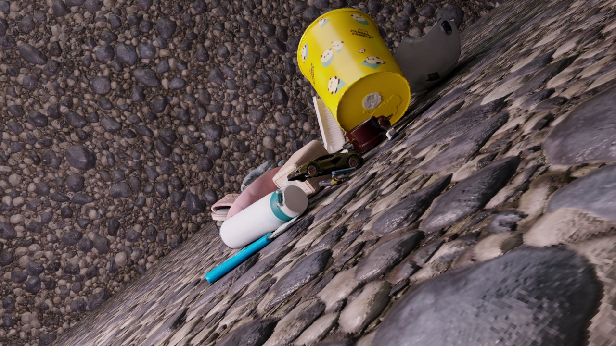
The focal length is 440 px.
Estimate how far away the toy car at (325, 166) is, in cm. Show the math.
Edge pixels: (288, 175), (362, 159)
Real size parallel to the image plane ≈ 14.6 cm
Size in the image = √((362 - 288)² + (175 - 159)²) = 76 px
Distance from the camera = focal length × real size / size in the image = 440 × 14.6 / 76 = 84.5 cm
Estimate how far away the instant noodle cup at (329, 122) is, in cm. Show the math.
Edge pixels: (319, 97), (332, 153)
Real size parallel to the image plane ≈ 16.0 cm
Size in the image = √((332 - 319)² + (153 - 97)²) = 57 px
Distance from the camera = focal length × real size / size in the image = 440 × 16.0 / 57 = 123.5 cm
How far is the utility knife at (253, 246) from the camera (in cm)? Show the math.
Edge pixels: (206, 280), (299, 216)
Real size parallel to the image plane ≈ 19.6 cm
Size in the image = √((299 - 206)² + (280 - 216)²) = 113 px
Distance from the camera = focal length × real size / size in the image = 440 × 19.6 / 113 = 76.3 cm
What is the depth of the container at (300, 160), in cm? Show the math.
Edge pixels: (319, 141), (304, 192)
Real size parallel to the image plane ≈ 11.6 cm
Size in the image = √((319 - 304)² + (192 - 141)²) = 53 px
Distance from the camera = focal length × real size / size in the image = 440 × 11.6 / 53 = 96.3 cm
